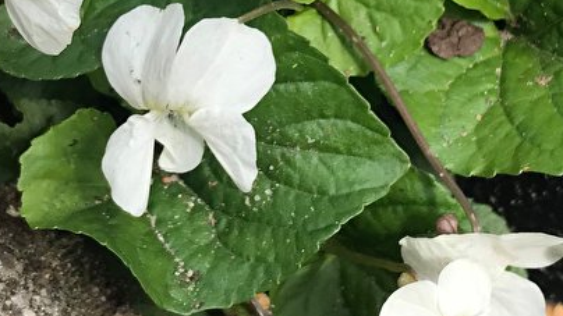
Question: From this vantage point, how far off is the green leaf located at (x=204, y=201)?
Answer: 26.9 cm

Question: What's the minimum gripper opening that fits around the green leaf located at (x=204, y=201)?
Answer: 6.0 cm

